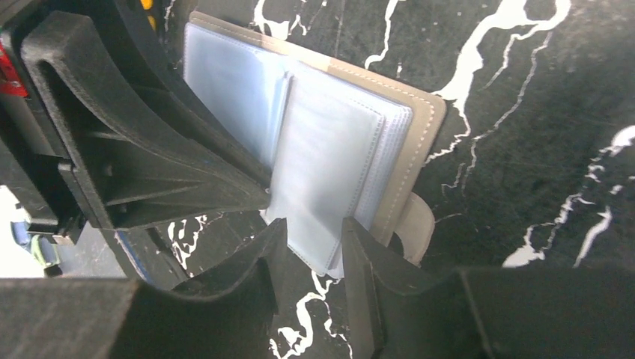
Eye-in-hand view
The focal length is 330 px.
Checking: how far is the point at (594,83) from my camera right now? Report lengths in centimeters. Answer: 10
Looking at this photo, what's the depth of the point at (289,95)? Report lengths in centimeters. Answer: 16
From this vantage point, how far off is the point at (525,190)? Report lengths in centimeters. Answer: 11
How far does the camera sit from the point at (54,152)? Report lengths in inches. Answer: 5
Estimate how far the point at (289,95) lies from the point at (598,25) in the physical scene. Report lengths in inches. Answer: 5
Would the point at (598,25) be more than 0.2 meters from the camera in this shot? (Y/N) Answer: N.
